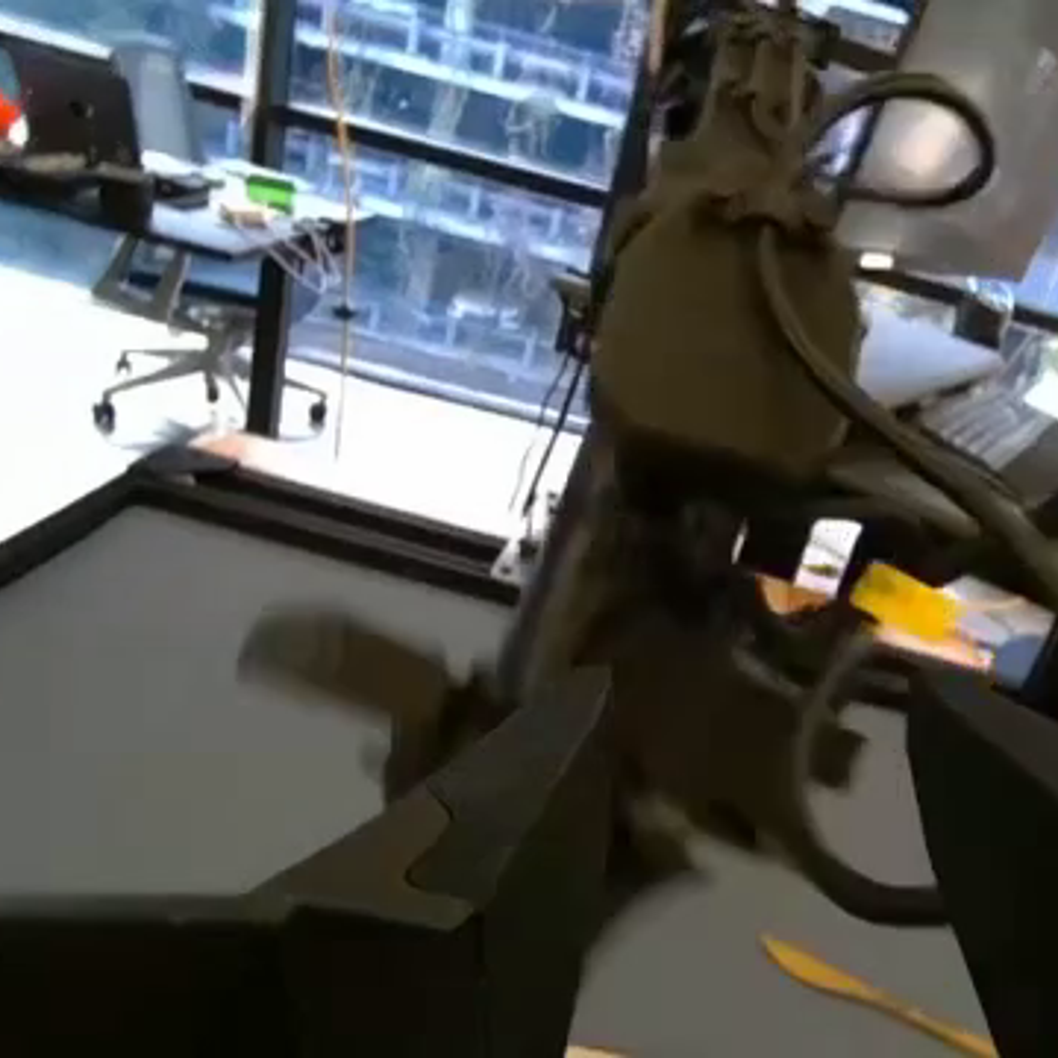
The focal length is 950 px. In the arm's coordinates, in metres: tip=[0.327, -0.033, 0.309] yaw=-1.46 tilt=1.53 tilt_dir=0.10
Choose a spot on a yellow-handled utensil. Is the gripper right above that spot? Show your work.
Yellow-handled utensil: pixel (800, 965)
Spot straight below the gripper: below the image
Gap right in the image ≈ 0.142 m
Gap up in the image ≈ 0.275 m
Image right, in the arm's axes = (cos(yaw), sin(yaw)) = (cos(-1.46), sin(-1.46)) = (0.111, -0.994)
Image up, in the arm's axes = (-sin(yaw), cos(yaw)) = (0.994, 0.111)
Move = gap right × image right + gap up × image up = 0.142 × (0.111, -0.994) + 0.275 × (0.994, 0.111) = (0.289, -0.111) m
New position = tip + move = (0.327, -0.033) + (0.289, -0.111) = (0.616, -0.144) m
Length of the move = √(0.289² + (-0.111)²) = 0.310 m
Lined up (within 0.02 m)? 0.310 ≥ 0.02, so no
